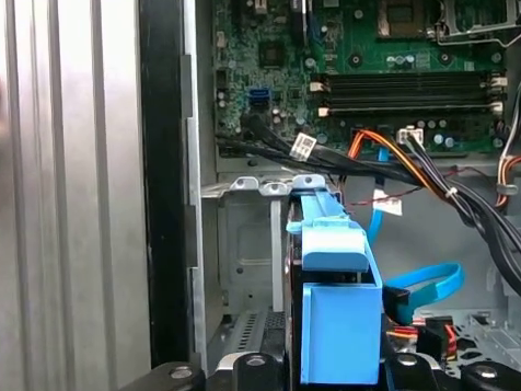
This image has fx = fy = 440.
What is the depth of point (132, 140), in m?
0.391
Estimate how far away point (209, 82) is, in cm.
35.4
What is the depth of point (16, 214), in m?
0.395
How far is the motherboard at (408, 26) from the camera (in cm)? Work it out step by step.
Physical span ~ 24.5 cm
Edge pixels: (215, 26), (518, 26)
Span in pixels = 518 - 215 = 303 px
Distance from the camera = focal length * physical span / span in pixels = 440 * 24.5 / 303 = 35.6 cm
